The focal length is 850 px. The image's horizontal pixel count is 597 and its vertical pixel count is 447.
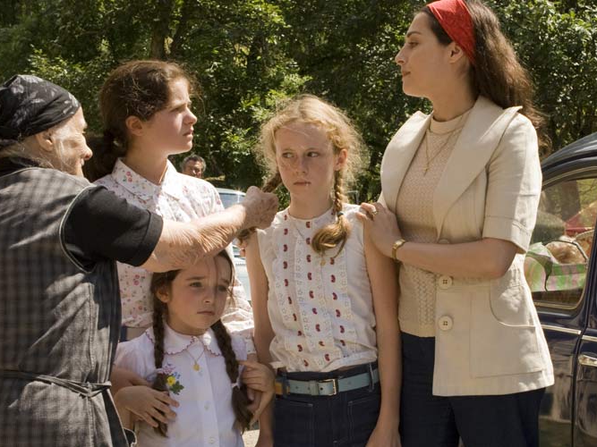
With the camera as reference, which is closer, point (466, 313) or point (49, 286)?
point (49, 286)

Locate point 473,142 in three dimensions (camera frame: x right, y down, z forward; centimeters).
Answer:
(53, -24, 258)

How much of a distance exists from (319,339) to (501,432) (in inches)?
25.0

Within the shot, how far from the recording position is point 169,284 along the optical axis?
287 centimetres

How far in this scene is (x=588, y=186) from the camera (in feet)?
11.3

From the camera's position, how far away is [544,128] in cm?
322

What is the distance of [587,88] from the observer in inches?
532

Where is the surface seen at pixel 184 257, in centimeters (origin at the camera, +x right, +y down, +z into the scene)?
(-33, 10, 244)

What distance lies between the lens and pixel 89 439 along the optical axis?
2.20m

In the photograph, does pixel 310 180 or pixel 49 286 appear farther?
pixel 310 180

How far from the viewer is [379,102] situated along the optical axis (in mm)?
15242

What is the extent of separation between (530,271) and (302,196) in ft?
4.39

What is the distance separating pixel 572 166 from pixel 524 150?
108 cm

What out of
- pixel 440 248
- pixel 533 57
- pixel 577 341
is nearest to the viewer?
pixel 440 248

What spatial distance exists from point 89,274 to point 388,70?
533 inches

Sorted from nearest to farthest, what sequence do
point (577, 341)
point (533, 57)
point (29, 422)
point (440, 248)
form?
point (29, 422), point (440, 248), point (577, 341), point (533, 57)

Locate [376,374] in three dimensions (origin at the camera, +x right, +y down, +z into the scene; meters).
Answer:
(0.25, 0.49, 2.79)

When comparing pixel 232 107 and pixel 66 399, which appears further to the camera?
pixel 232 107

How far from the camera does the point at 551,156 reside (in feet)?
12.1

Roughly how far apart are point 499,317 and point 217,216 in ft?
2.99

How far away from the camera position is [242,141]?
14850 millimetres

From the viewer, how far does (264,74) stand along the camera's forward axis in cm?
1593

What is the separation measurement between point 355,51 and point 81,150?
14.6 meters
